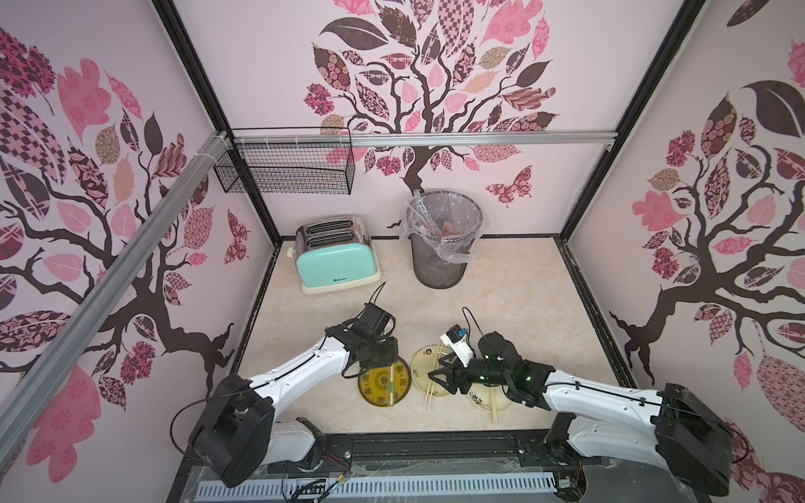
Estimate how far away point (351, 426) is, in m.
0.802
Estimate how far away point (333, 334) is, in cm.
60.5
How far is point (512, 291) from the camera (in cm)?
108.0
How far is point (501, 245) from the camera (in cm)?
121.6
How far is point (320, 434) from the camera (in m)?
0.653
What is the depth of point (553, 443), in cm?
67.3
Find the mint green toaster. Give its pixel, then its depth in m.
(334, 253), 0.942 m
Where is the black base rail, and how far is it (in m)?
(331, 454), 0.740 m
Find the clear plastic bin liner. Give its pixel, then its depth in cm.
(453, 221), 105.9 cm
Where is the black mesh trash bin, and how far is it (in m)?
(444, 226), 1.096 m
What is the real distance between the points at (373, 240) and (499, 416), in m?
0.768
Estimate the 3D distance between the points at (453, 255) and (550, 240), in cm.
56.4
